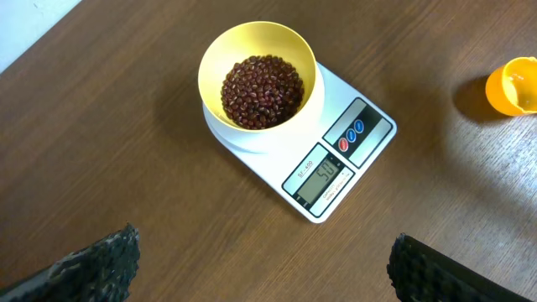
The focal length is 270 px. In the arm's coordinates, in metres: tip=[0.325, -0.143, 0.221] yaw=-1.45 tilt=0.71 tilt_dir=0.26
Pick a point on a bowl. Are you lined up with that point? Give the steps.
Bowl: at (260, 38)
Going straight down, the gripper lands at: (289, 229)
Offset right in the image ≈ -0.029 m
Offset up in the image ≈ 0.203 m
Image right, in the arm's axes = (cos(yaw), sin(yaw)) = (cos(-1.45), sin(-1.45)) = (0.121, -0.993)
Image up, in the arm's axes = (-sin(yaw), cos(yaw)) = (0.993, 0.121)
Move = offset right × image right + offset up × image up = -0.029 × (0.121, -0.993) + 0.203 × (0.993, 0.121) = (0.198, 0.053) m
New position = tip + move = (0.325, -0.143) + (0.198, 0.053) = (0.523, -0.090) m
Distance to move = √(0.198² + 0.053²) = 0.205 m
Lined up (within 0.02 m)? 0.205 ≥ 0.02, so no
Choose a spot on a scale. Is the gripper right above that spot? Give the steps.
Scale: at (312, 171)
Going straight down, the gripper lands at: (289, 229)
Offset right in the image ≈ 0.027 m
Offset up in the image ≈ 0.064 m
Image right, in the arm's axes = (cos(yaw), sin(yaw)) = (cos(-1.45), sin(-1.45)) = (0.121, -0.993)
Image up, in the arm's axes = (-sin(yaw), cos(yaw)) = (0.993, 0.121)
Move = offset right × image right + offset up × image up = 0.027 × (0.121, -0.993) + 0.064 × (0.993, 0.121) = (0.067, -0.019) m
New position = tip + move = (0.325, -0.143) + (0.067, -0.019) = (0.392, -0.162) m
Distance to move = √(0.067² + (-0.019)²) = 0.070 m
Lined up (within 0.02 m)? 0.070 ≥ 0.02, so no
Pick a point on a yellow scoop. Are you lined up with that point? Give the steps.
Yellow scoop: at (512, 82)
Going straight down, the gripper lands at: (289, 229)
Offset right in the image ≈ 0.265 m
Offset up in the image ≈ 0.171 m
Image right, in the arm's axes = (cos(yaw), sin(yaw)) = (cos(-1.45), sin(-1.45)) = (0.121, -0.993)
Image up, in the arm's axes = (-sin(yaw), cos(yaw)) = (0.993, 0.121)
Move = offset right × image right + offset up × image up = 0.265 × (0.121, -0.993) + 0.171 × (0.993, 0.121) = (0.202, -0.242) m
New position = tip + move = (0.325, -0.143) + (0.202, -0.242) = (0.527, -0.385) m
Distance to move = √(0.202² + (-0.242)²) = 0.315 m
Lined up (within 0.02 m)? 0.315 ≥ 0.02, so no
